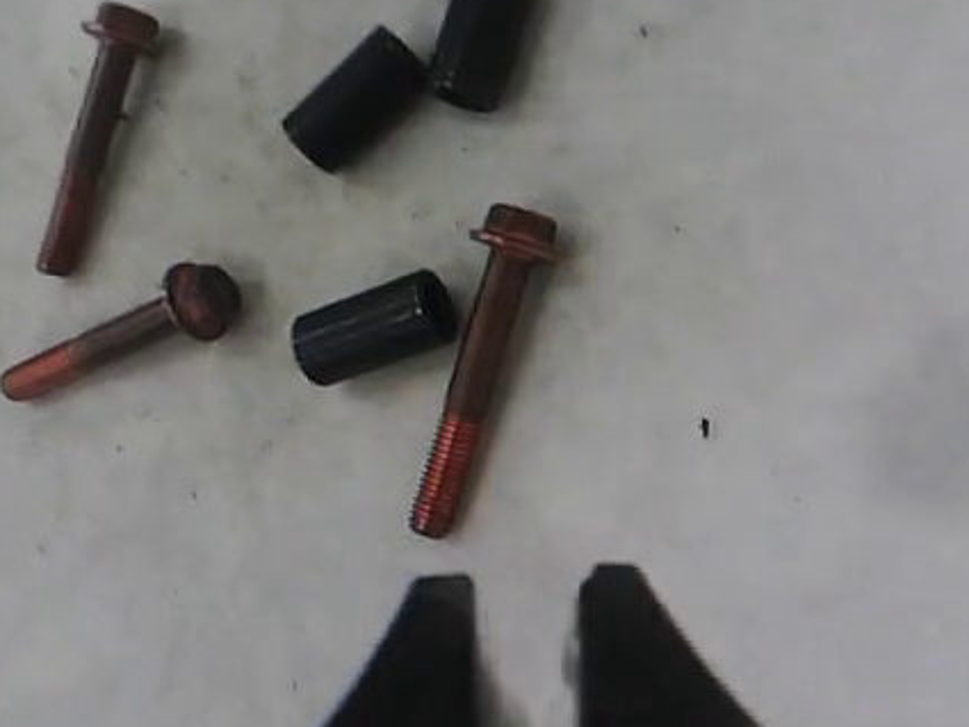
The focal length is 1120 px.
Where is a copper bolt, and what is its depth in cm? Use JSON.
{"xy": [128, 33], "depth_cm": 28.3}
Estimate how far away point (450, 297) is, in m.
0.24
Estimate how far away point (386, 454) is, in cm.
24.6
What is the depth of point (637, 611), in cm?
10.8
